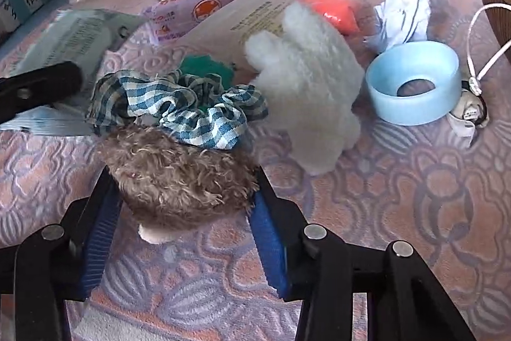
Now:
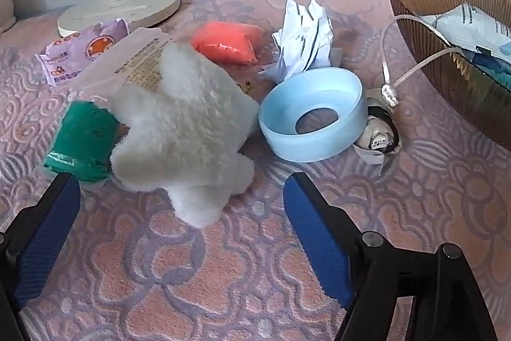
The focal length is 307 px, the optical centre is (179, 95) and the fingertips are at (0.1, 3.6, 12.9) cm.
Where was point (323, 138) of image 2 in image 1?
[425, 101]
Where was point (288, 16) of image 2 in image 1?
out of view
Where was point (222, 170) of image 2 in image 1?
[342, 119]
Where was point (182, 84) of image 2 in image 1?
[309, 36]
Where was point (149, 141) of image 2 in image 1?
[285, 79]
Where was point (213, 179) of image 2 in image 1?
[335, 126]
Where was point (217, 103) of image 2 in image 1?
[338, 59]
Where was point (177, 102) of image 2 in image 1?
[306, 50]
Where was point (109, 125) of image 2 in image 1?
[226, 76]
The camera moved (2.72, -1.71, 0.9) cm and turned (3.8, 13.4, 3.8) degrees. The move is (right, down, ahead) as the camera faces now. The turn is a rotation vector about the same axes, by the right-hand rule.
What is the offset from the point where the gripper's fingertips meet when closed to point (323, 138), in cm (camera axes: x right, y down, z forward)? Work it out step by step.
Match in image 1: (425, 101)
Lens distortion: too large to triangulate
Estimated depth ≈ 14.3 cm
Right of the camera ≈ 7.3 cm
Down from the camera ≈ 2.2 cm
From the fingertips = (right, down, depth) - fingertips = (7.3, 2.2, 14.3) - (0.1, 3.6, 12.9) = (7.2, -1.4, 1.4) cm
Between the fingers? no
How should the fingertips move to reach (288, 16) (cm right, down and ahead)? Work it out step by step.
Match in image 1: out of view, so can't triangulate
Estimated depth ≈ 20.2 cm
Right of the camera ≈ 7.7 cm
Down from the camera ≈ -5.6 cm
From the fingertips = (right, down, depth) - fingertips = (7.7, -5.6, 20.2) - (0.1, 3.6, 12.9) = (7.6, -9.2, 7.3) cm
Between the fingers? no
